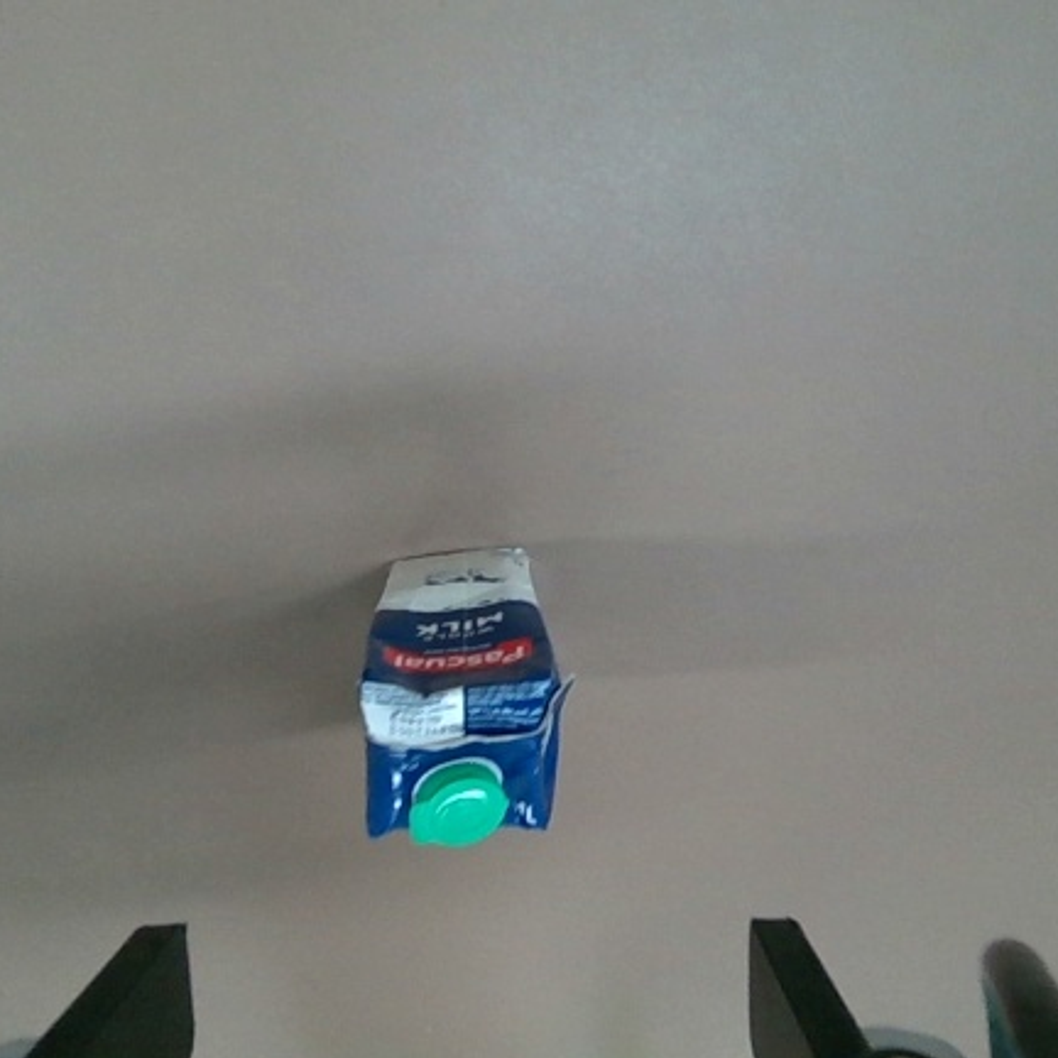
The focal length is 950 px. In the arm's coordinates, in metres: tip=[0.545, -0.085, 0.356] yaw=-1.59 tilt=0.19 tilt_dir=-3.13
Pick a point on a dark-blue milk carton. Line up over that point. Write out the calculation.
Dark-blue milk carton: at (464, 691)
Going straight down, the gripper lands at: (500, 502)
Gap right in the picture: about -0.010 m
Gap up in the picture: about -0.023 m
Picture right, in the arm's axes = (cos(yaw), sin(yaw)) = (cos(-1.59), sin(-1.59)) = (-0.019, -1.000)
Picture up, in the arm's axes = (-sin(yaw), cos(yaw)) = (1.000, -0.019)
Move = gap right * picture right + gap up * picture up = -0.010 * (-0.019, -1.000) + (-0.023) * (1.000, -0.019) = (-0.023, 0.010) m
Target = tip + move = (0.545, -0.085) + (-0.023, 0.010) = (0.522, -0.075) m
Length of the move = sqrt((-0.023)^2 + 0.010^2) = 0.025 m
Already lined up (within 0.02 m)? 0.025 >= 0.02, so no
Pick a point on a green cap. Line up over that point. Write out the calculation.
Green cap: at (459, 797)
Going straight down, the gripper lands at: (500, 502)
Gap right in the picture: about -0.013 m
Gap up in the picture: about -0.060 m
Picture right, in the arm's axes = (cos(yaw), sin(yaw)) = (cos(-1.59), sin(-1.59)) = (-0.019, -1.000)
Picture up, in the arm's axes = (-sin(yaw), cos(yaw)) = (1.000, -0.019)
Move = gap right * picture right + gap up * picture up = -0.013 * (-0.019, -1.000) + (-0.060) * (1.000, -0.019) = (-0.060, 0.014) m
Target = tip + move = (0.545, -0.085) + (-0.060, 0.014) = (0.485, -0.071) m
Length of the move = sqrt((-0.060)^2 + 0.014^2) = 0.062 m
Already lined up (within 0.02 m)? 0.062 >= 0.02, so no
